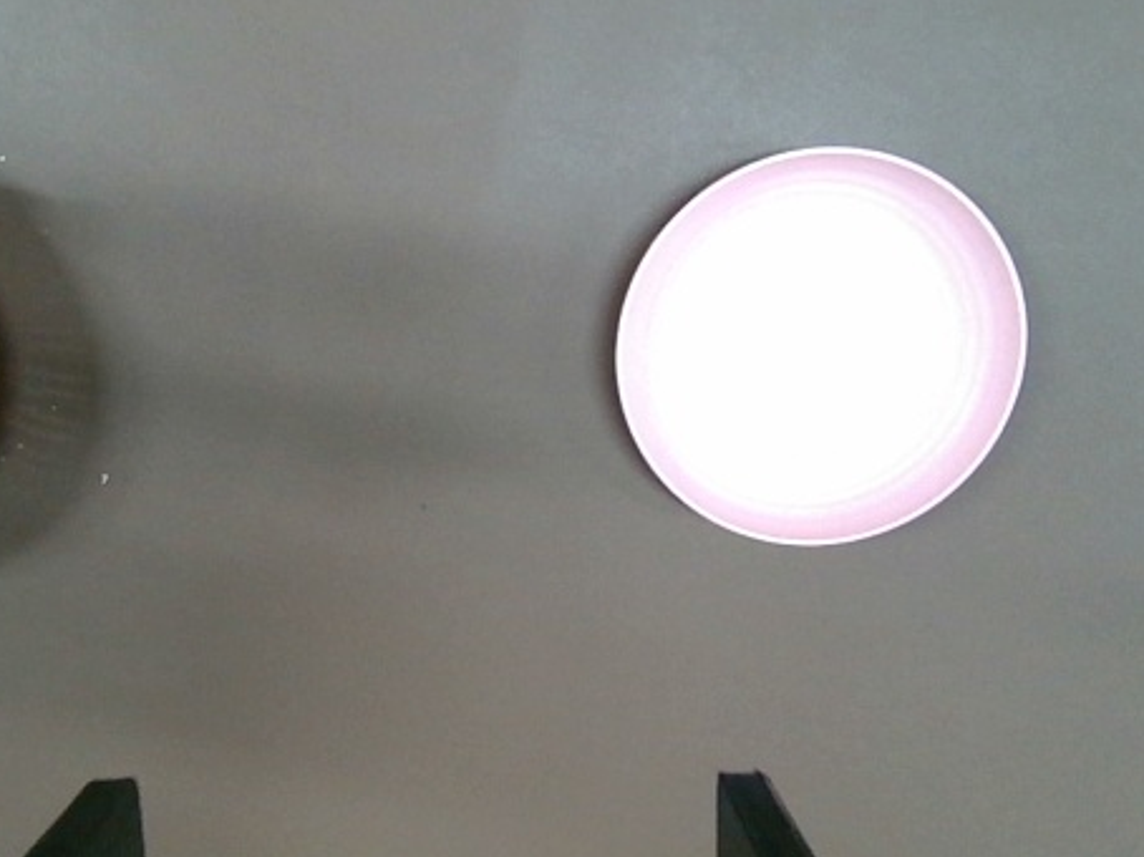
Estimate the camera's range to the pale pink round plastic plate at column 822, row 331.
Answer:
About 19.2 inches.
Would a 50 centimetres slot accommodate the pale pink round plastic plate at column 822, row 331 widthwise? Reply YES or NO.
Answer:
YES.
